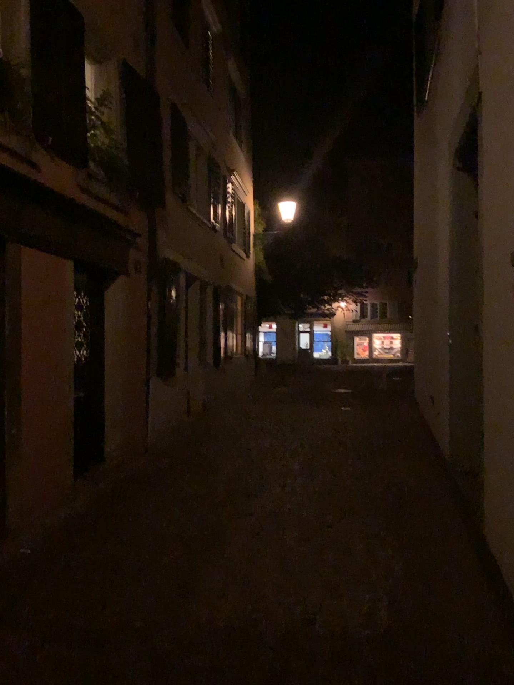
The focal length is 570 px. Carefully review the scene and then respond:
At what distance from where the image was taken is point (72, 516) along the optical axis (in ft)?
14.8

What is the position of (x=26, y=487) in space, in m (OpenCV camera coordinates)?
(-1.70, 1.13, 4.23)

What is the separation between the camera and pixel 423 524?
4250mm

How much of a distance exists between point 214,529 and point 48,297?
2230mm

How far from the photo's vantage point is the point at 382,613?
3.05 m

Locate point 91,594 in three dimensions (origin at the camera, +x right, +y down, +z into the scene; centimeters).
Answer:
(-96, 150, 332)

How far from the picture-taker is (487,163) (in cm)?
344

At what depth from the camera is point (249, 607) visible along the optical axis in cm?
316

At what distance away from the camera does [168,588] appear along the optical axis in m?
3.40

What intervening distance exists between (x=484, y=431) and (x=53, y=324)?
10.9 feet

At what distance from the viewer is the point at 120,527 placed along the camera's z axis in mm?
4344

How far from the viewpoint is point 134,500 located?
195 inches

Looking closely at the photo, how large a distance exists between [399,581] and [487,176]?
2.47 metres

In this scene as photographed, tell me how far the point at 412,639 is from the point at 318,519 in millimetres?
1695

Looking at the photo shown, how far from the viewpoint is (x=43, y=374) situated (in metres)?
4.47

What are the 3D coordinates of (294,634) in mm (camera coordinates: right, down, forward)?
(194, 1506, 2877)

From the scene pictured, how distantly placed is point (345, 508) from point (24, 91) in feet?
12.9
